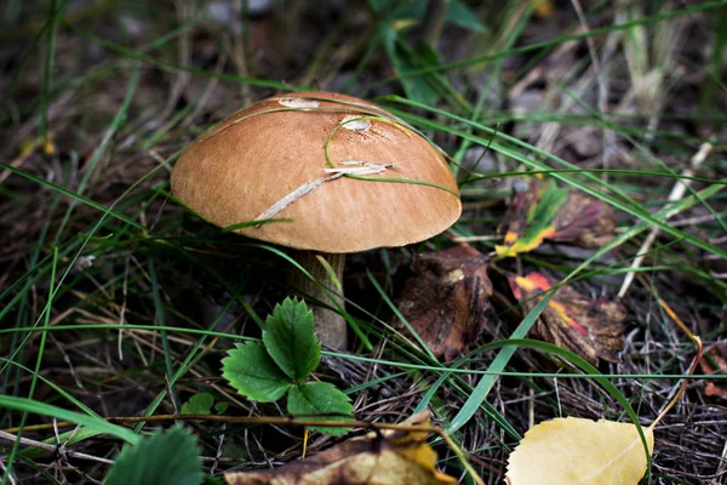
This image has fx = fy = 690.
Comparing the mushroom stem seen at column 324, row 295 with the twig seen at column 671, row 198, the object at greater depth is the twig.
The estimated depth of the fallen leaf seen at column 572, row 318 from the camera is 0.203 m.
